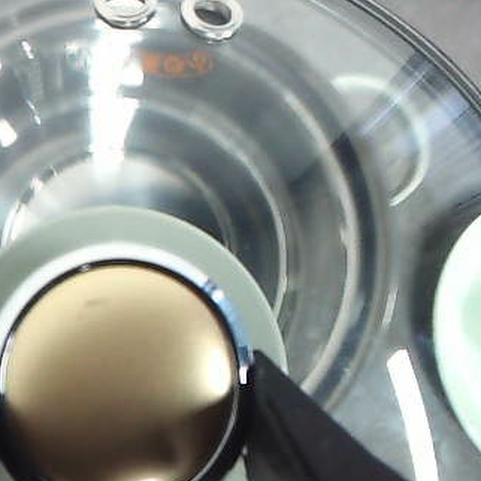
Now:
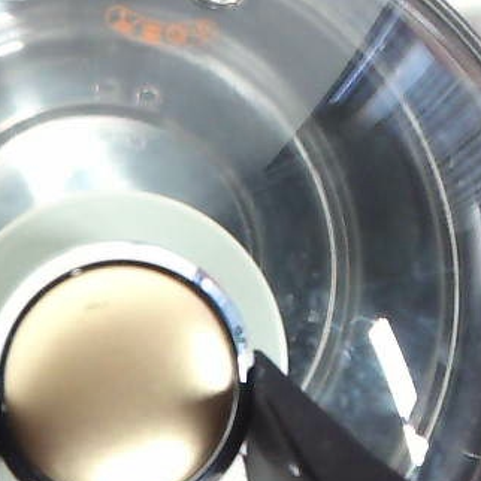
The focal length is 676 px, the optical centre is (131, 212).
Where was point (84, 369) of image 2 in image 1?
moved
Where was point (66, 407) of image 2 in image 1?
moved
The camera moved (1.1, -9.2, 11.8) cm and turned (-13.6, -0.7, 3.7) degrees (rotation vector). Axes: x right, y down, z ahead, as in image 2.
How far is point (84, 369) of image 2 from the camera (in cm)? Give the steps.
In image 1: it moved, so can't triangulate
Depth ≈ 11.2 cm
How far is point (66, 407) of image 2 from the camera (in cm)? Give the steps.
In image 1: it moved, so can't triangulate
Depth ≈ 10.9 cm
